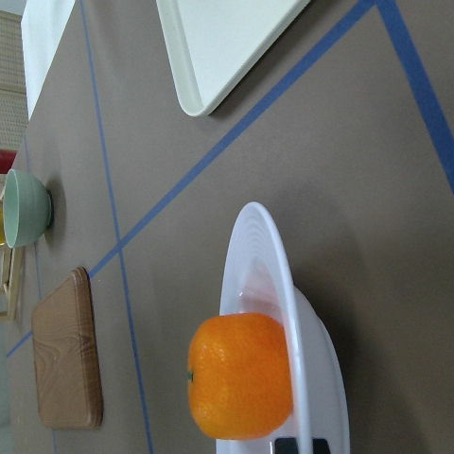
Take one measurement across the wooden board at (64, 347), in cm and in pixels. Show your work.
Real size ≈ 20.4 cm
Edges: (59, 287), (72, 428)
Apparent size = √((72 − 59)² + (428 − 287)²) = 142 px
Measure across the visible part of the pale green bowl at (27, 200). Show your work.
Real size ≈ 11.9 cm
Edges: (27, 173), (27, 244)
Apparent size = 244 − 173 = 71 px
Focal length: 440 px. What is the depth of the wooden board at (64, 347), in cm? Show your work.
Depth = focal length × real size / apparent size = 440 × 20.4 / 142 = 63.2 cm
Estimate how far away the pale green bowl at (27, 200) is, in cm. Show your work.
Depth = focal length × real size / apparent size = 440 × 11.9 / 71 = 73.7 cm
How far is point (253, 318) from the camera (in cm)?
21.7
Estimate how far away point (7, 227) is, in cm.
78.8
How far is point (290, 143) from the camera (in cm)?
29.0
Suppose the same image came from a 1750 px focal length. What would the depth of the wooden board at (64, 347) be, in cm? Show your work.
Depth = focal length × real size / apparent size = 1750 × 20.4 / 142 = 251.4 cm
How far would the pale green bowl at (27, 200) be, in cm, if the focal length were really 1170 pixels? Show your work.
Depth = focal length × real size / apparent size = 1170 × 11.9 / 71 = 196.1 cm
